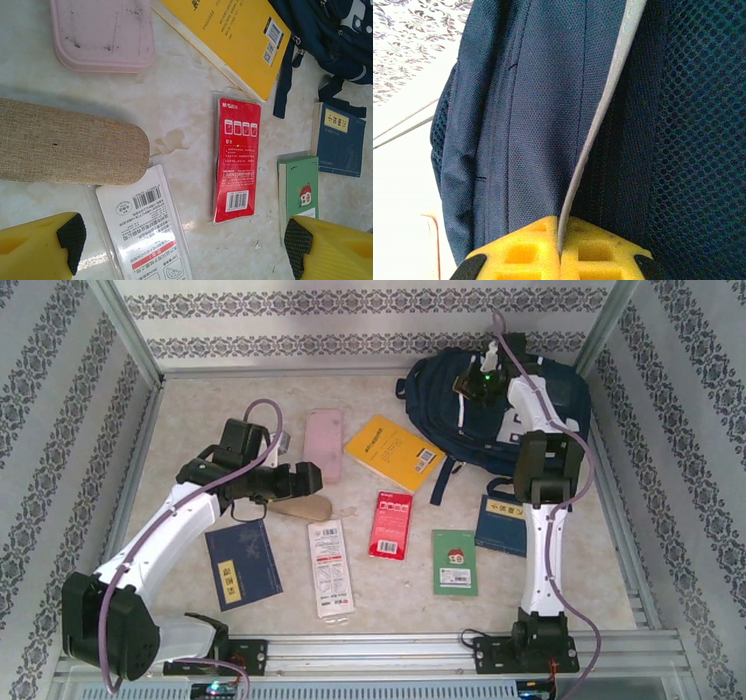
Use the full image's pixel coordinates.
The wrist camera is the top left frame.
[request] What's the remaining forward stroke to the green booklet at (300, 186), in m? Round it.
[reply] 0.24
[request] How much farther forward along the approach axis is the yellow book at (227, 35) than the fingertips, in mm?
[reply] 258
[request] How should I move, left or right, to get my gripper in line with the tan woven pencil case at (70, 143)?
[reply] left
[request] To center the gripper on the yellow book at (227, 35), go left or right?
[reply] right
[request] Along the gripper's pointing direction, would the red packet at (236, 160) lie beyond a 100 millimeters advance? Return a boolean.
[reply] True
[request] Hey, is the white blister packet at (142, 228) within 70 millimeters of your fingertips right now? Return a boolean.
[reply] False
